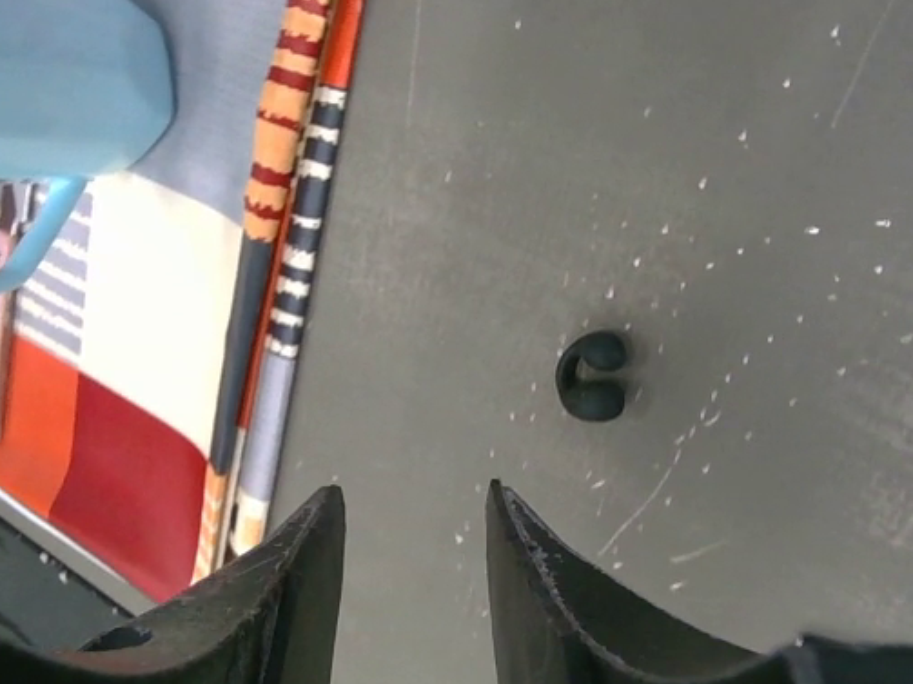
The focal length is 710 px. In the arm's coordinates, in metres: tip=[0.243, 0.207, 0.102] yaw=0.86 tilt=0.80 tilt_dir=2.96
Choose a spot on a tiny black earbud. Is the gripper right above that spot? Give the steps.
Tiny black earbud: at (592, 394)
Spot straight below the gripper: (551, 416)
Error right in the picture: about 0.016 m
Error up in the picture: about 0.011 m
Picture right, in the arm's axes = (cos(yaw), sin(yaw)) = (cos(0.86), sin(0.86)) = (0.652, 0.758)
Picture up, in the arm's axes = (-sin(yaw), cos(yaw)) = (-0.758, 0.652)
Move = error right * picture right + error up * picture up = 0.016 * (0.652, 0.758) + 0.011 * (-0.758, 0.652) = (0.002, 0.019) m
Goal = tip + move = (0.243, 0.207) + (0.002, 0.019) = (0.245, 0.226) m
Length of the move = sqrt(0.002^2 + 0.019^2) = 0.019 m
Lined up (within 0.02 m)? 0.019 < 0.02, so yes
